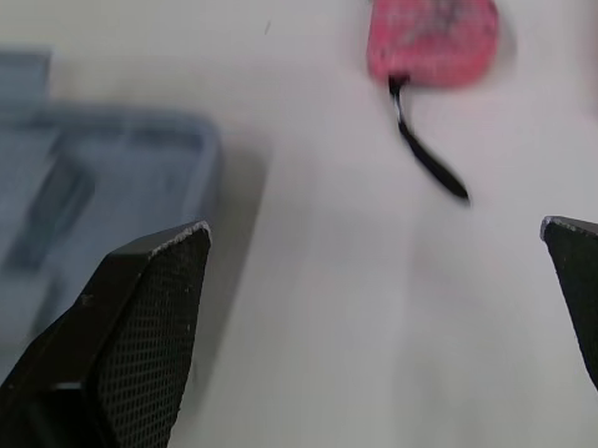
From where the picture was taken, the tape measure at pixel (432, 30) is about 20.2 cm away.
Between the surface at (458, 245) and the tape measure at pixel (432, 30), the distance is 9.5 cm.
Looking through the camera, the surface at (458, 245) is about 17.2 cm away.
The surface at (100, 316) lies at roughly 6.5 cm from the camera.
